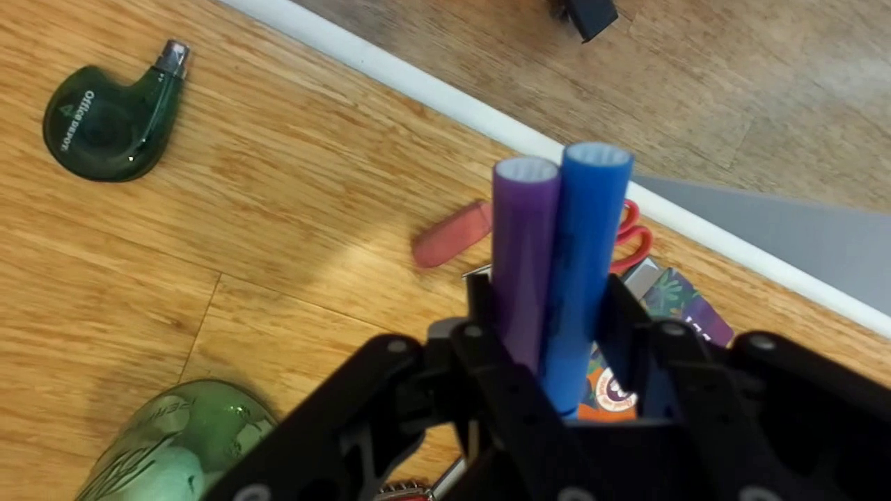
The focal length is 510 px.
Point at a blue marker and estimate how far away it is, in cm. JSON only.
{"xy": [592, 223], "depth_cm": 13.5}
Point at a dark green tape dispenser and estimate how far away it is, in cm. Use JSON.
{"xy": [105, 132], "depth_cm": 25.3}
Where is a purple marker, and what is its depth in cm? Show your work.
Position in the image: (523, 236)
Opposite edges: (492, 262), (550, 267)
Size in pixels = sqrt((550 - 492)^2 + (267 - 262)^2) = 58 px
Physical size: about 1.6 cm
Depth = focal length * physical size / size in pixels = 510 * 1.6 / 58 = 14.1 cm
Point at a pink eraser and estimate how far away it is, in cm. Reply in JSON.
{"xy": [452, 234], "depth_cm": 31.0}
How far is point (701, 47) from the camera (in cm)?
111.1
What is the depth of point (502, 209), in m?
0.136
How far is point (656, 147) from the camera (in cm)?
115.2
